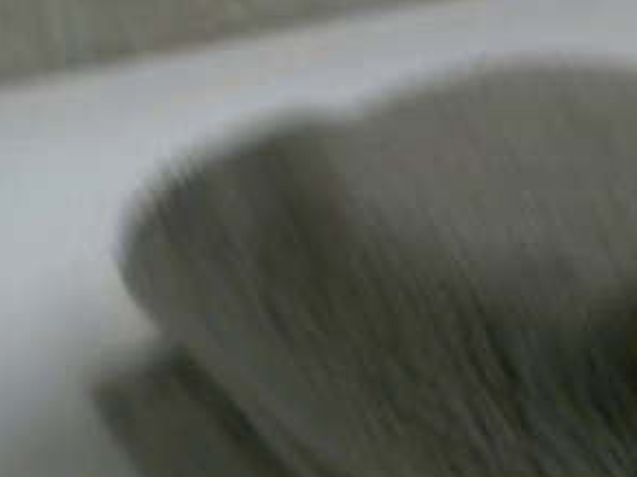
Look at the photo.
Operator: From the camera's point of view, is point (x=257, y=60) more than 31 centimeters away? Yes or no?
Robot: Yes
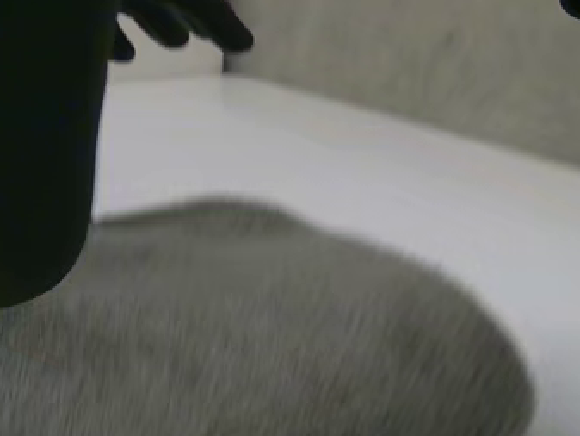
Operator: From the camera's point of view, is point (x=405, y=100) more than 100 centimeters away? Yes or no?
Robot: No
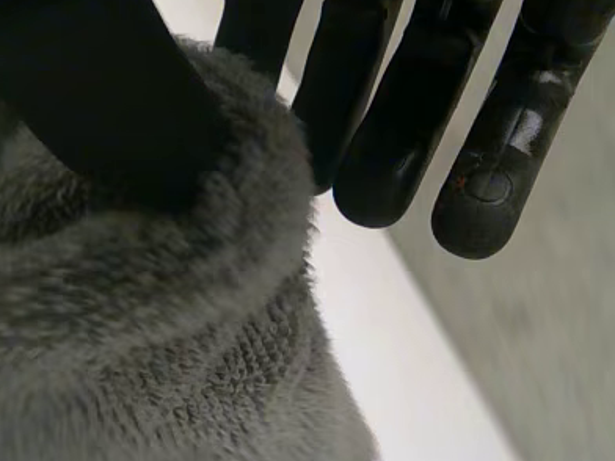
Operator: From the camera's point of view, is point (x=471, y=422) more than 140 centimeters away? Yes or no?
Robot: No
